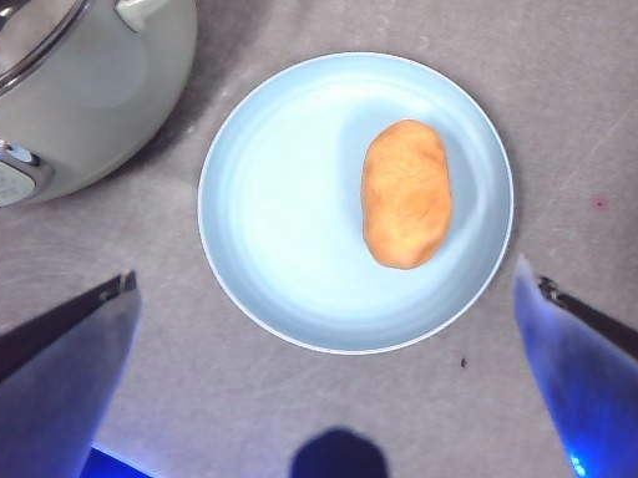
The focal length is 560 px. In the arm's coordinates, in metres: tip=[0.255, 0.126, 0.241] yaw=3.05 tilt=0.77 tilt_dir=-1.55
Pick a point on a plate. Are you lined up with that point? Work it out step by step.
Plate: at (282, 204)
Where the gripper would land if it went straight down: (366, 361)
Error right in the image ≈ -0.055 m
Error up in the image ≈ 0.100 m
Image right, in the arm's axes = (cos(yaw), sin(yaw)) = (cos(3.05), sin(3.05)) = (-0.996, 0.091)
Image up, in the arm's axes = (-sin(yaw), cos(yaw)) = (-0.091, -0.996)
Move = error right × image right + error up × image up = -0.055 × (-0.996, 0.091) + 0.100 × (-0.091, -0.996) = (0.046, -0.105) m
Target = tip + move = (0.255, 0.126) + (0.046, -0.105) = (0.301, 0.021) m
Length of the move = √(0.046² + (-0.105)²) = 0.115 m
Lined up (within 0.02 m)? 0.115 ≥ 0.02, so no
